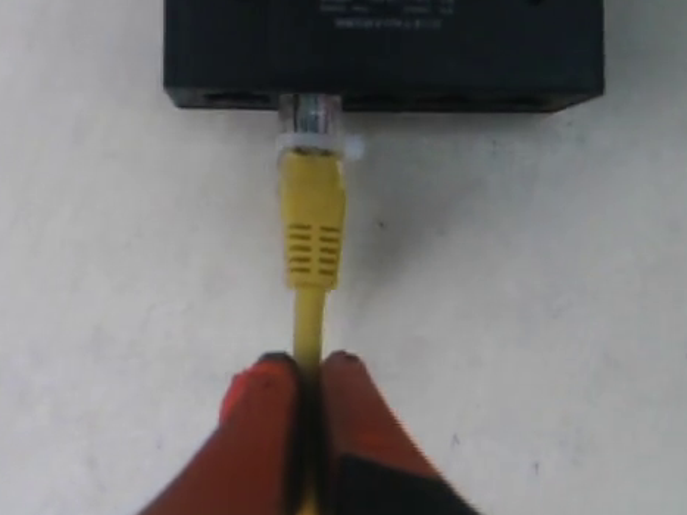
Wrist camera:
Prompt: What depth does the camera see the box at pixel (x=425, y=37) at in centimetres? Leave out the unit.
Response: 12.6

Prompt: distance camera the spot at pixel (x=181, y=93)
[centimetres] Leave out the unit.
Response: 12.8

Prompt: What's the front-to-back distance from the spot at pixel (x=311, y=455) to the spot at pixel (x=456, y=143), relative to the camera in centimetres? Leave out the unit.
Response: 4.7

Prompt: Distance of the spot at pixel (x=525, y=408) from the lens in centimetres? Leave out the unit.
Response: 15.8

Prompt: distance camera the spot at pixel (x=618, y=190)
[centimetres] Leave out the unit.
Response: 15.9

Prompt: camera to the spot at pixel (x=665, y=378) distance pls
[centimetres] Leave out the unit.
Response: 16.2

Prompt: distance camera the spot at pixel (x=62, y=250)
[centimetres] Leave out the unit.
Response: 14.4

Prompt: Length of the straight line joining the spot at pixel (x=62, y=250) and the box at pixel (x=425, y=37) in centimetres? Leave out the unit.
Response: 8.3

